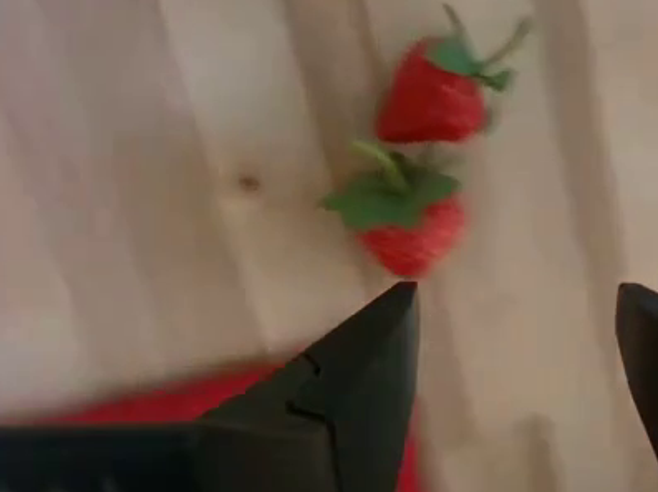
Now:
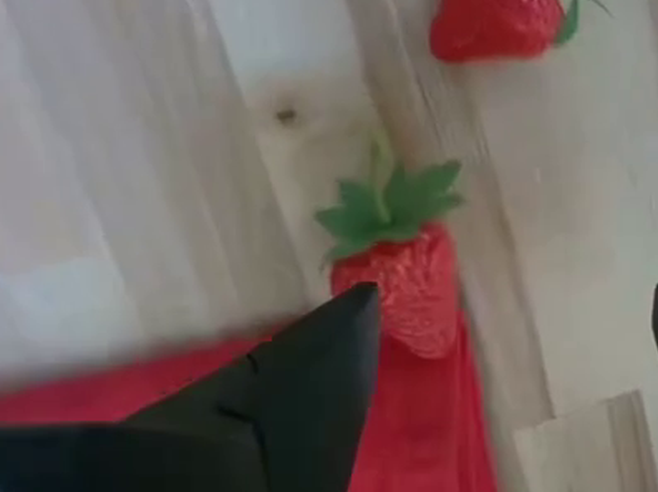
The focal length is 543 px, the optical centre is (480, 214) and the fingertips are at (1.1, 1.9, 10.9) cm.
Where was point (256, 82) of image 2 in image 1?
[223, 152]
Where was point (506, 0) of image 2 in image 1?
[441, 101]
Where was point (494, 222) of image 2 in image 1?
[430, 274]
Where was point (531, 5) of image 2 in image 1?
[461, 105]
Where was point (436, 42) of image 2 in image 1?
[382, 127]
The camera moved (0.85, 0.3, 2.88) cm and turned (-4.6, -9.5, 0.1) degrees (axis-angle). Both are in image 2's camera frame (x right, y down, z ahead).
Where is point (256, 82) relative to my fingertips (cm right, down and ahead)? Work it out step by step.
Same point in image 1: (223, 152)
Lens distortion: small
With the camera's turn undone = (223, 152) rotated by (4.6, 9.5, -0.1) degrees = (324, 113)
Disparity in x = 324 − 256 = 68 px
Pixels from centre = 324 − 480 = -156 px
Depth = (focal length × move right − pixels from centre × move ahead) ÷ disparity = (543 × 0.85 − (-156) × 2.88) ÷ 68 = (461.55 − (-449.28)) ÷ 68 = 910.83 ÷ 68 = 13.4 cm
Right of the camera = (x − centre x) × depth ÷ focal length = (256 − 480) × 13.4 ÷ 543 = -5.5 cm
Down from the camera = (y − centre y) × depth ÷ focal length = (82 − 214) × 13.4 ÷ 543 = -3.3 cm
Offset = (right, down, depth) − fingertips = (-5.5, -3.3, 13.4) − (1.1, 1.9, 10.9) = (-6.6, -5.2, 2.5) cm
Between the fingers? no
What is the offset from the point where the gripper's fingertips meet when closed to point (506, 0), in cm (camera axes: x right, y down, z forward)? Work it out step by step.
Same point in image 1: (441, 101)
Lens distortion: small
With the camera's turn undone = (441, 101) rotated by (4.6, 9.5, -0.1) degrees = (531, 54)
Disparity in y = 54 − 0 = 54 px
Pixels from centre = 54 − 214 = -160 px
Depth = (focal length × move down − pixels from centre × move ahead) ÷ disparity = (543 × 0.3 − (-160) × 2.88) ÷ 54 = (162.9 − (-460.8)) ÷ 54 = 623.7 ÷ 54 = 11.6 cm
Right of the camera = (x − centre x) × depth ÷ focal length = (506 − 480) × 11.6 ÷ 543 = 0.6 cm
Down from the camera = (y − centre y) × depth ÷ focal length = (0 − 214) × 11.6 ÷ 543 = -4.6 cm
Offset = (right, down, depth) − fingertips = (0.6, -4.6, 11.6) − (1.1, 1.9, 10.9) = (-0.5, -6.5, 0.7) cm
Between the fingers? no
